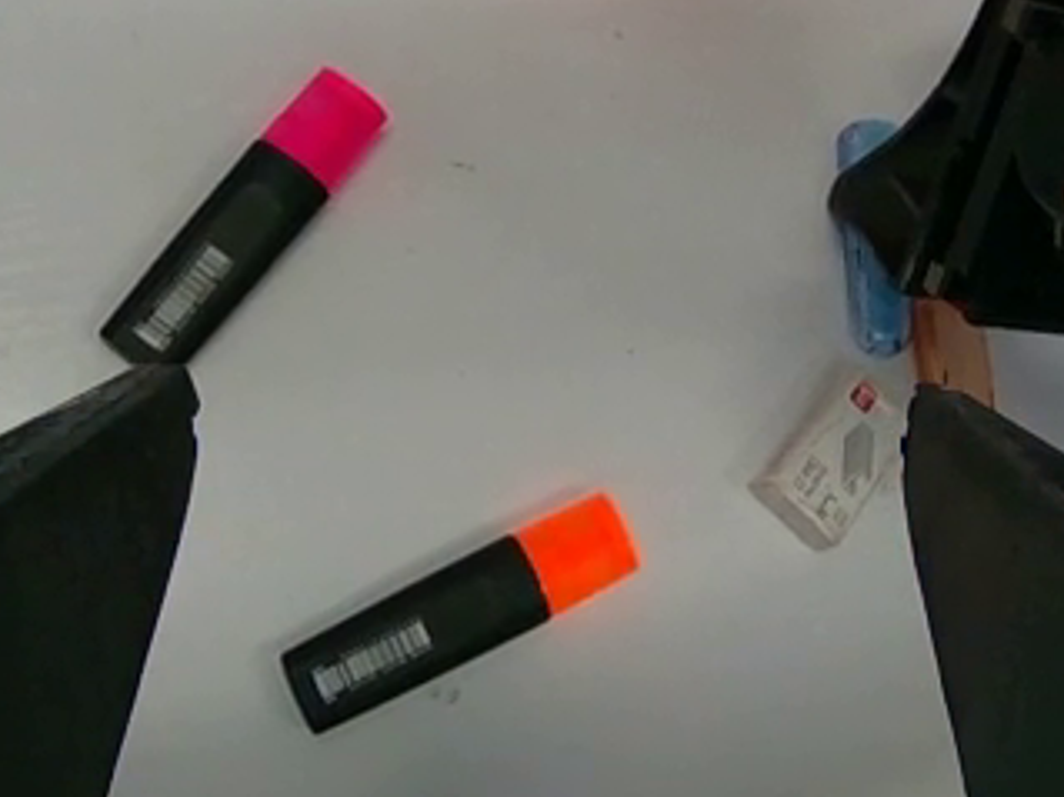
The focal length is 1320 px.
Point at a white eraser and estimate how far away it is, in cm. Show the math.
Position in the image: (835, 461)
Edges: (798, 428), (874, 489)
Span in the image = √((874 − 798)² + (489 − 428)²) = 97 px
Actual span ≈ 3.3 cm
Depth = focal length × actual span / span in the image = 1320 × 3.3 / 97 = 44.9 cm
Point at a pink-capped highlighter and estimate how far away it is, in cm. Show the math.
Position in the image: (315, 145)
Edges: (130, 359), (362, 88)
Span in the image = √((362 − 130)² + (359 − 88)²) = 357 px
Actual span ≈ 10.3 cm
Depth = focal length × actual span / span in the image = 1320 × 10.3 / 357 = 38.1 cm
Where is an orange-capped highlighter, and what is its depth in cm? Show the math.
Position in the image: (515, 581)
Edges: (293, 695), (624, 530)
Span in the image = √((624 − 293)² + (695 − 530)²) = 370 px
Actual span ≈ 10.4 cm
Depth = focal length × actual span / span in the image = 1320 × 10.4 / 370 = 37.1 cm
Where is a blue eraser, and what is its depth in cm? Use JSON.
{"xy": [878, 321], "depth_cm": 44.6}
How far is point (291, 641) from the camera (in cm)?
35.9
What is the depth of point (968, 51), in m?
0.380
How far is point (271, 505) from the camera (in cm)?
36.6
